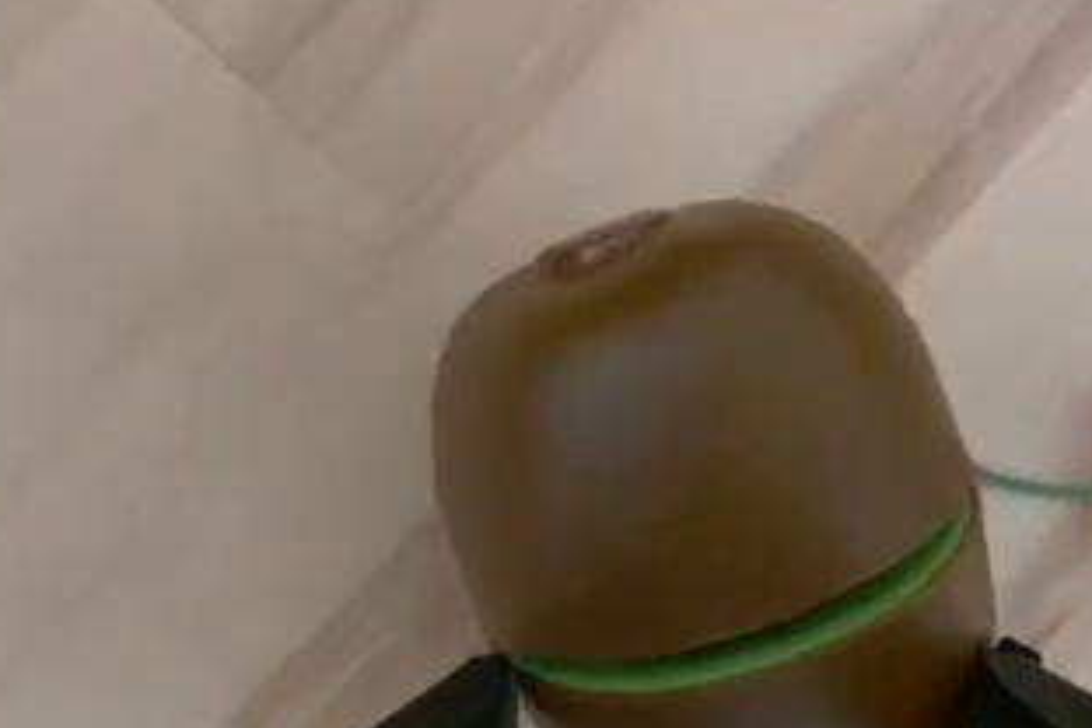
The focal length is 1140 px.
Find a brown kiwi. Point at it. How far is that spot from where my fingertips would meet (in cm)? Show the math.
Where the fingertips would meet: at (736, 701), depth: about 10.9 cm
Brown kiwi: at (708, 519), depth: about 9.3 cm
Forward = object depth - fingertip depth = 9.3 - 10.9 = -1.6 cm
Right of the fingertips: about -0.4 cm
Down from the fingertips: about -1.8 cm
Distance = sqrt(forward^2 + right^2 + down^2) = sqrt((-1.6)^2 + (-0.4)^2 + (-1.8)^2) = 2.4 cm
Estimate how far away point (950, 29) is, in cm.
14.5
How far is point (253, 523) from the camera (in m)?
0.135
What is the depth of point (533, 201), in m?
0.139
